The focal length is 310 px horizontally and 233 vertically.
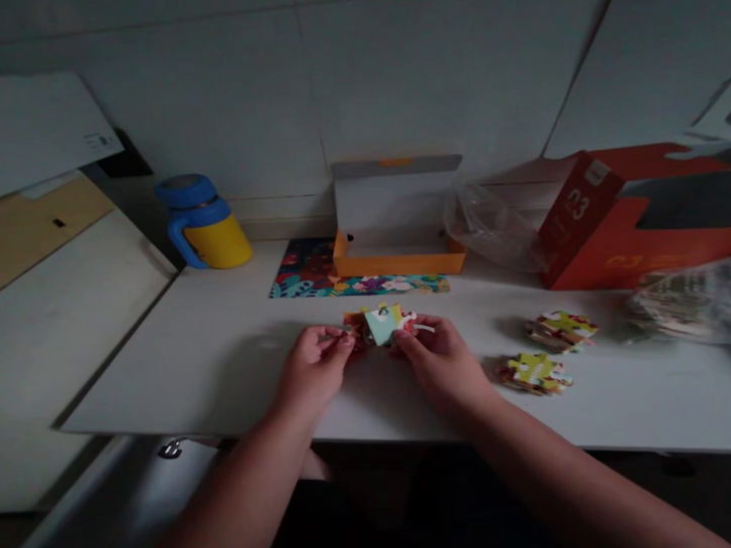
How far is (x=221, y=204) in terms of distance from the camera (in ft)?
1.790

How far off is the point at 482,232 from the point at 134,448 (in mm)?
652

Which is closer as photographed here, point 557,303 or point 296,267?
point 557,303

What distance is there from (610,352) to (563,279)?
0.149m

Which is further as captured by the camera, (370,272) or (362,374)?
(370,272)

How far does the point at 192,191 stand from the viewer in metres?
0.510

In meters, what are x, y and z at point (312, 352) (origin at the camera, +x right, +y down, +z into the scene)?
(-0.063, 0.123, 0.355)

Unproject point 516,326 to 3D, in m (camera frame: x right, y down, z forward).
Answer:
(0.216, 0.099, 0.447)

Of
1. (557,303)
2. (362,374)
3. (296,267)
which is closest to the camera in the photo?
(362,374)

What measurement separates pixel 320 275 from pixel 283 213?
0.701 ft

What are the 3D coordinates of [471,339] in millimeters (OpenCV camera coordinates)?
(149, 122, 433)

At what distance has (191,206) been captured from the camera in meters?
0.517

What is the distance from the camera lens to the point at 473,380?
0.301 meters

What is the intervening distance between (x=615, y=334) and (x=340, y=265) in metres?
0.437

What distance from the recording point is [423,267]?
0.559 meters

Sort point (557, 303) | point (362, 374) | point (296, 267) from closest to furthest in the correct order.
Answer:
point (362, 374) → point (557, 303) → point (296, 267)

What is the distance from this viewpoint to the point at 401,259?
56.1 centimetres

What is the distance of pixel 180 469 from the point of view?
0.487 meters

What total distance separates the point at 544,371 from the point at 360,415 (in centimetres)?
22.9

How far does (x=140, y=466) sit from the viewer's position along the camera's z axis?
418 millimetres

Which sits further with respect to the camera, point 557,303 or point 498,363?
point 557,303

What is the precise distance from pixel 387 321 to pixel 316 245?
1.147 feet

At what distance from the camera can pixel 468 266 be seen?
55.4 cm
